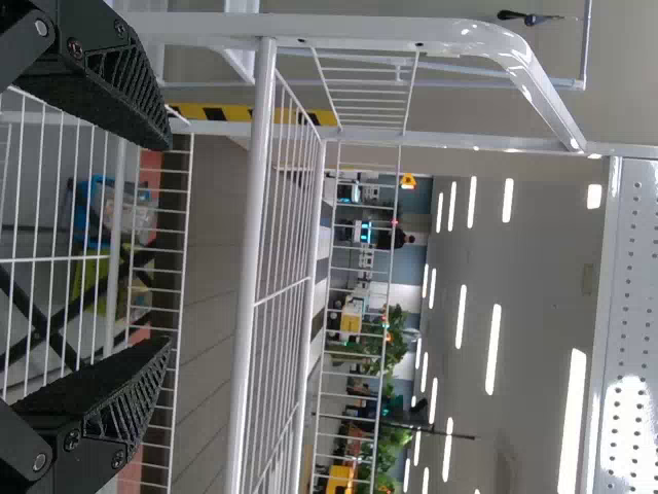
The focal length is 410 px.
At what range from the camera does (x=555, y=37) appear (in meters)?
1.403

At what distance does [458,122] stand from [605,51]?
53.8 cm

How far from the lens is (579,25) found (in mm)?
1391

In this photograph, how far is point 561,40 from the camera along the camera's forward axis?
139.9cm

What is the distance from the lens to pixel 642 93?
4.446ft

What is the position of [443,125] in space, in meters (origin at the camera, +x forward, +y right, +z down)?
(1.465, 0.420, -0.429)

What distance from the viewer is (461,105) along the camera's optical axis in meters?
1.454

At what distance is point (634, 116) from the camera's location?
53.49 inches

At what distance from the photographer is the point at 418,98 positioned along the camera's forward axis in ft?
4.852

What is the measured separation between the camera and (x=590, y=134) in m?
1.381

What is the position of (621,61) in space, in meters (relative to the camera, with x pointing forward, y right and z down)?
(1.366, 1.002, -0.621)

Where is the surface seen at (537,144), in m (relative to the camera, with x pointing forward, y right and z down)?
(0.478, 0.249, -0.117)

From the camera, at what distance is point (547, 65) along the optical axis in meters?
1.405
